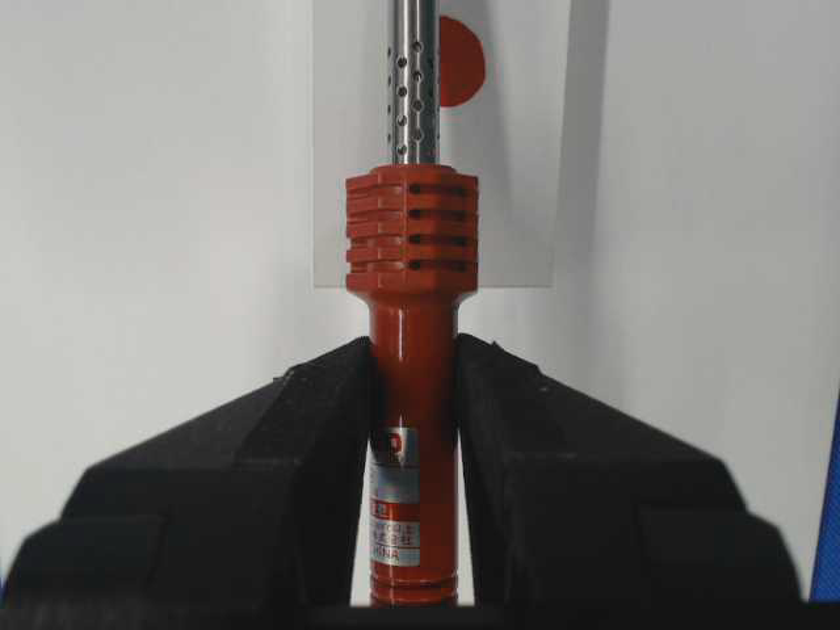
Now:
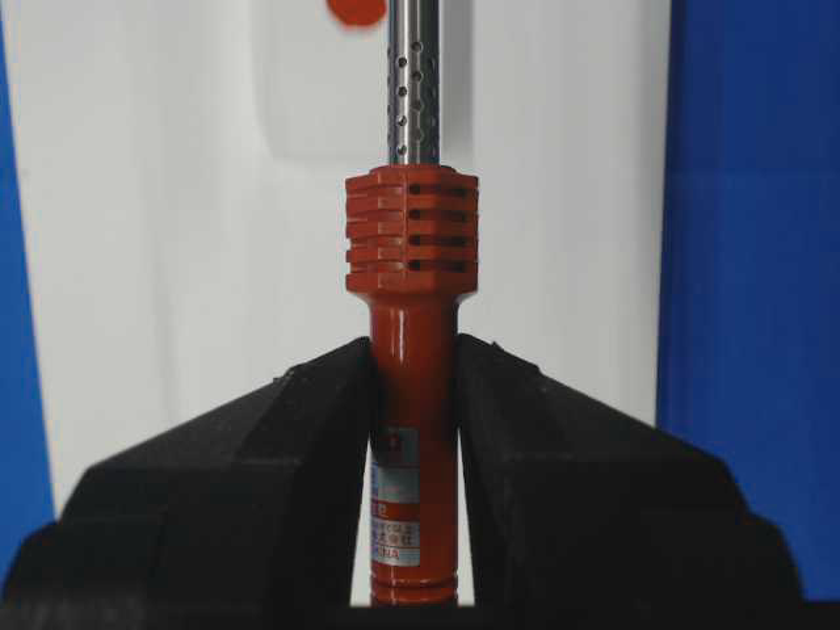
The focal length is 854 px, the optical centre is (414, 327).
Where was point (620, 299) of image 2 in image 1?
[779, 457]
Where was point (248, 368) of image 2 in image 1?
hidden
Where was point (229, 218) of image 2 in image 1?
[250, 352]
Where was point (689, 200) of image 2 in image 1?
out of view
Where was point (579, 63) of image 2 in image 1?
[748, 140]
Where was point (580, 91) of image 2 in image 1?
[747, 178]
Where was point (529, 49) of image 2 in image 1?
[678, 120]
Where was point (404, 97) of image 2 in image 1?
moved
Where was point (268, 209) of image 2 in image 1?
[304, 340]
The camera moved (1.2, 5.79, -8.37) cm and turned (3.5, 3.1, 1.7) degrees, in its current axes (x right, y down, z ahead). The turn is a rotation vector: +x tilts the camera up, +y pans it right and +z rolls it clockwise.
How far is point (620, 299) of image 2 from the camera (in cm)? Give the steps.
Same point in image 1: (779, 457)
Lens distortion: small
Without the rotation = (779, 457) rotated by (-3.5, -3.1, -1.7) degrees = (733, 497)
Disparity in y = 497 - 299 = 198 px
Pixels from centre = 497 - 327 = 170 px
Depth = (focal length · move down - pixels from centre · move ahead) / disparity = (854 · 5.79 - 170 · (-8.37)) / 198 = (4944.66 - (-1422.9)) / 198 = 6367.56 / 198 = 32.2 cm
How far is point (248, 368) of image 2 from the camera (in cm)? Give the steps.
Same point in image 1: hidden, so can't triangulate
Depth by eye ≈ 30.3 cm
